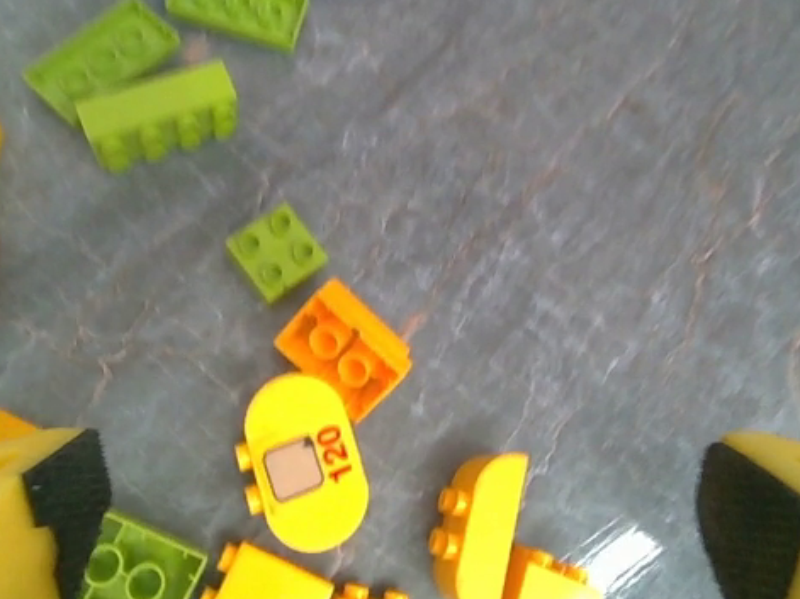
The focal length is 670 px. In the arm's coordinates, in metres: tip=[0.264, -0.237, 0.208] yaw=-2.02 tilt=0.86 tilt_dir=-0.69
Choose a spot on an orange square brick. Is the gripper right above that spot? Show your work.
Orange square brick: at (343, 347)
Where the gripper would land: (292, 473)
Error right in the picture ≈ 0.019 m
Error up in the picture ≈ 0.048 m
Picture right, in the arm's axes = (cos(yaw), sin(yaw)) = (cos(-2.02), sin(-2.02)) = (-0.434, -0.901)
Picture up, in the arm's axes = (-sin(yaw), cos(yaw)) = (0.901, -0.434)
Move = error right × picture right + error up × picture up = 0.019 × (-0.434, -0.901) + 0.048 × (0.901, -0.434) = (0.035, -0.038) m
Target = tip + move = (0.264, -0.237) + (0.035, -0.038) = (0.299, -0.275) m
Distance to move = √(0.035² + (-0.038)²) = 0.052 m
Lined up (within 0.02 m)? 0.052 ≥ 0.02, so no
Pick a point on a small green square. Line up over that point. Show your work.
Small green square: at (279, 251)
Where the gripper would land: (292, 473)
Error right in the picture ≈ -0.008 m
Error up in the picture ≈ 0.088 m
Picture right, in the arm's axes = (cos(yaw), sin(yaw)) = (cos(-2.02), sin(-2.02)) = (-0.434, -0.901)
Picture up, in the arm's axes = (-sin(yaw), cos(yaw)) = (0.901, -0.434)
Move = error right × picture right + error up × picture up = -0.008 × (-0.434, -0.901) + 0.088 × (0.901, -0.434) = (0.083, -0.031) m
Target = tip + move = (0.264, -0.237) + (0.083, -0.031) = (0.347, -0.268) m
Distance to move = √(0.083² + (-0.031)²) = 0.089 m
Already lined up (within 0.02 m)? 0.089 ≥ 0.02, so no
